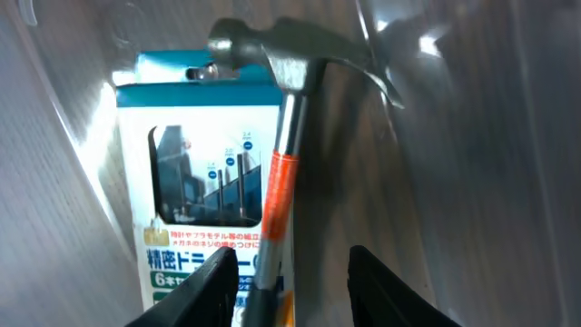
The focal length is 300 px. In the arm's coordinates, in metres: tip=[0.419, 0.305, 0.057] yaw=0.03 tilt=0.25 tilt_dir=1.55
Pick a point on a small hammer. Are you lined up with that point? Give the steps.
Small hammer: at (283, 173)
Going straight down, the gripper lands at: (286, 237)
Gap right in the picture ~ -0.002 m
Gap up in the picture ~ 0.027 m
Picture right, in the arm's axes = (cos(yaw), sin(yaw)) = (cos(0.03), sin(0.03)) = (1.000, 0.030)
Picture up, in the arm's axes = (-sin(yaw), cos(yaw)) = (-0.030, 1.000)
Move = gap right * picture right + gap up * picture up = -0.002 * (1.000, 0.030) + 0.027 * (-0.030, 1.000) = (-0.003, 0.027) m
Target = tip + move = (0.419, 0.305) + (-0.003, 0.027) = (0.416, 0.332) m
Distance to move = sqrt((-0.003)**2 + 0.027**2) = 0.027 m
Lined up (within 0.02 m)? 0.027 >= 0.02, so no
